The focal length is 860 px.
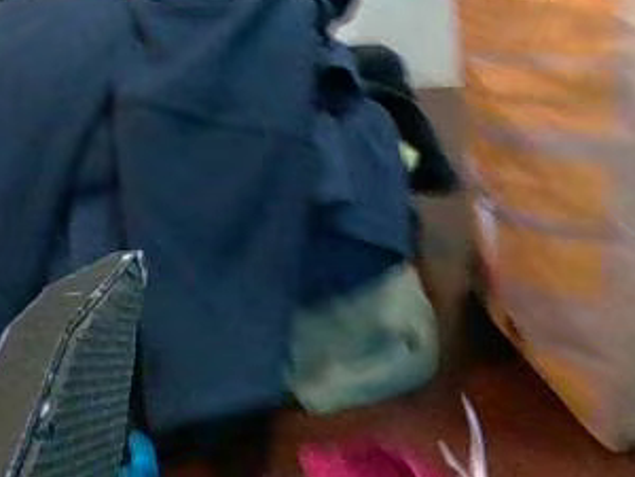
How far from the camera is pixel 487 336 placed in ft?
1.766

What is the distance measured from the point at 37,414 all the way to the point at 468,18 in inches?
16.60

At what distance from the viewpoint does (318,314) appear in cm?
47.2

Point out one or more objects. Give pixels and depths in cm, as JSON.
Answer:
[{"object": "navy coat", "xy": [195, 149], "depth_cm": 47.2}]

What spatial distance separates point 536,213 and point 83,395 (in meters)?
0.394

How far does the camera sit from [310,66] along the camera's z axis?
495mm

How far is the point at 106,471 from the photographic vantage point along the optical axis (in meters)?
0.095

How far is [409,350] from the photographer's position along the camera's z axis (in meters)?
0.496

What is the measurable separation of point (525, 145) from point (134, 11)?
0.238 meters

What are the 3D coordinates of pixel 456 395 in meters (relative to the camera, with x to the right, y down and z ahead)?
(0.077, 0.086, 0.486)

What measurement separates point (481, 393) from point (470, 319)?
0.075 m

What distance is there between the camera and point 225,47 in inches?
19.13

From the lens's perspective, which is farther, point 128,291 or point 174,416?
point 174,416

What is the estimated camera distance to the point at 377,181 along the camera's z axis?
0.496m

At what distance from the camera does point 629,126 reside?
39.2 centimetres

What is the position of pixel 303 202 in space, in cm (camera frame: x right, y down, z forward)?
(-0.8, -2.1, 46.9)
